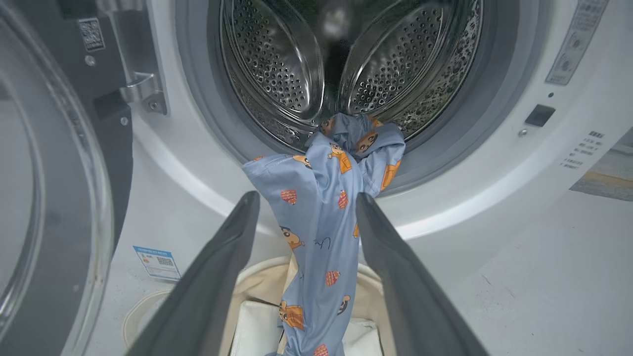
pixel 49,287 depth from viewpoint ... 17.5 cm
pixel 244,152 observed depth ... 30.2 cm
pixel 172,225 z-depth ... 37.2 cm
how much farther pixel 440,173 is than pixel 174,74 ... 6.7 cm
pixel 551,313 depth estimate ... 58.0 cm
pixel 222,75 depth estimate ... 26.5 cm
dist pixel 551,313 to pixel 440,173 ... 63.0 cm
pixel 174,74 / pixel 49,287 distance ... 20.6 cm
